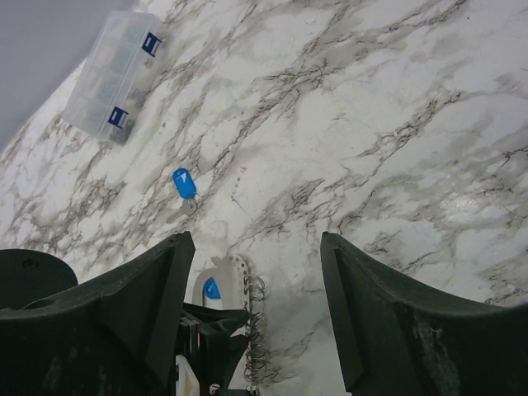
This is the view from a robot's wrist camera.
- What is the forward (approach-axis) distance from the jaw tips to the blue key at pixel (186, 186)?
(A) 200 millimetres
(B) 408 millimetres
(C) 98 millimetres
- A
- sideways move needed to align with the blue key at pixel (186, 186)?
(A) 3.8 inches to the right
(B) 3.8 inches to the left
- B
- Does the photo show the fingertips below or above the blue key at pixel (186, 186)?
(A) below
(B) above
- A
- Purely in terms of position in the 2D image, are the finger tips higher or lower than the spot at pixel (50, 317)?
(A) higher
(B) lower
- A
